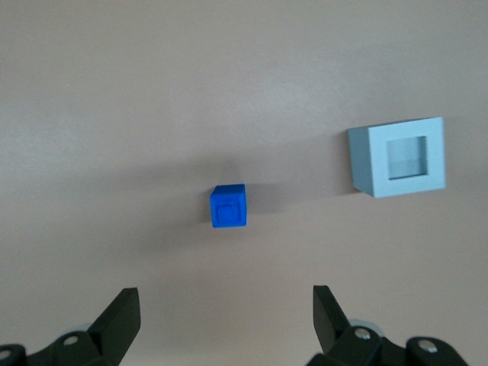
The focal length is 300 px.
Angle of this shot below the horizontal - 80 degrees
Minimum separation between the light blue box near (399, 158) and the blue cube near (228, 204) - 0.158m
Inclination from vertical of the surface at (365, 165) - 1 degree
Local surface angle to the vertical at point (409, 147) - 84 degrees
